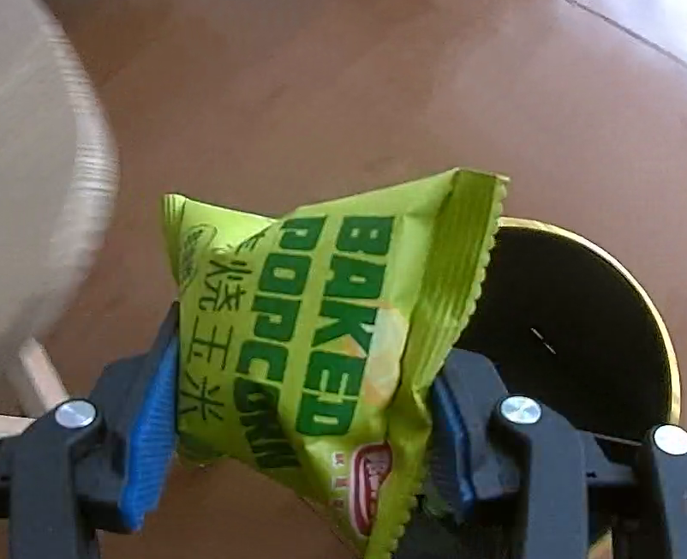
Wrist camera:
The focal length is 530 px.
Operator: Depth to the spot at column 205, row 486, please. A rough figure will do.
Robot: 0.58 m
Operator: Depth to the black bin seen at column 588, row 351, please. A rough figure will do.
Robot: 0.42 m
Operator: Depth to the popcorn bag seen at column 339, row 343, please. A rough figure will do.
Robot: 0.09 m
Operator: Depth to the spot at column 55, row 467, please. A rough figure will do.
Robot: 0.06 m
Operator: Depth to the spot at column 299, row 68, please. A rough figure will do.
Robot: 0.78 m
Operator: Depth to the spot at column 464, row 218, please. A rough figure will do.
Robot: 0.09 m
